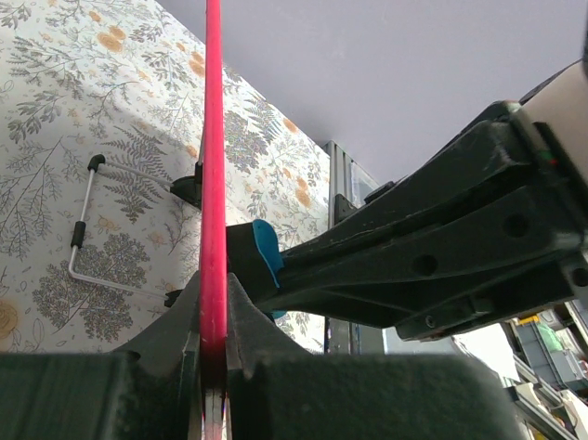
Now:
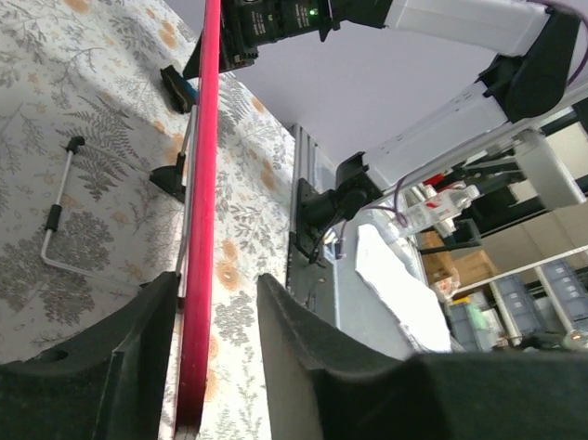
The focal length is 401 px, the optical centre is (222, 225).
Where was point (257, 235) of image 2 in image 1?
hidden
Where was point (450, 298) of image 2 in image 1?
[517, 318]
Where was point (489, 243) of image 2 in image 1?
hidden
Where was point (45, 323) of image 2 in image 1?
[86, 339]
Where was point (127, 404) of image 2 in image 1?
on the gripper
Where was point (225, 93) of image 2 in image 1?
[255, 115]
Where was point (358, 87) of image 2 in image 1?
[391, 100]
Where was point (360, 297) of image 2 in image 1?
hidden
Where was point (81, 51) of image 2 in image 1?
[116, 86]
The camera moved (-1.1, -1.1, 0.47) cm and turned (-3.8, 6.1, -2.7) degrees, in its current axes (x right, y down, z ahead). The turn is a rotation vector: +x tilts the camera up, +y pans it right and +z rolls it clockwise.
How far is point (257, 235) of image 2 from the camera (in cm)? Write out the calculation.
In image 1: hidden, so can't triangulate
Estimated depth ~ 60.9 cm
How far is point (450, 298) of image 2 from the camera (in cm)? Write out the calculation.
In image 1: (517, 318)
Lens distortion: small
Corrected for the turn = (517, 318) rotated by (3.8, -6.1, 2.7) degrees = (449, 297)
Parallax in x = 449 - 450 = -1 px, too small to triangulate
Estimated depth ~ 388.6 cm
